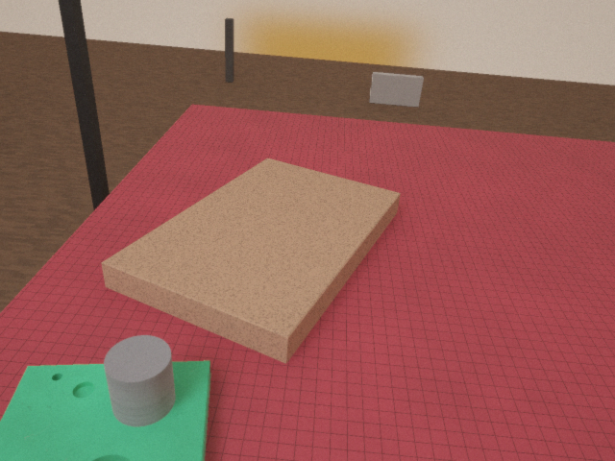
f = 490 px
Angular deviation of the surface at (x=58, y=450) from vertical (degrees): 90
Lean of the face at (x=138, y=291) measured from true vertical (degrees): 0
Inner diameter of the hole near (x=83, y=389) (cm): 1.0
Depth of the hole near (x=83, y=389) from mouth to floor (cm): 0.3
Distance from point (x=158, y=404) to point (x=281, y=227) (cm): 17.8
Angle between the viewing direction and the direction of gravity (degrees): 59
